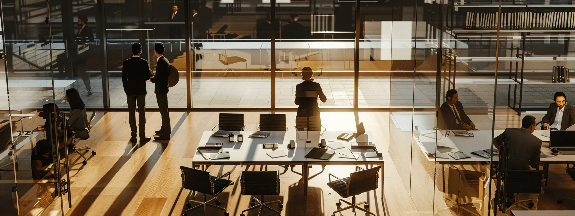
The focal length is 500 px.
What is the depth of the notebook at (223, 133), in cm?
739.1
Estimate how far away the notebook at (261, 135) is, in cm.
741.0
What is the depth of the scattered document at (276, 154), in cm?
659.4
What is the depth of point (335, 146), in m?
6.953
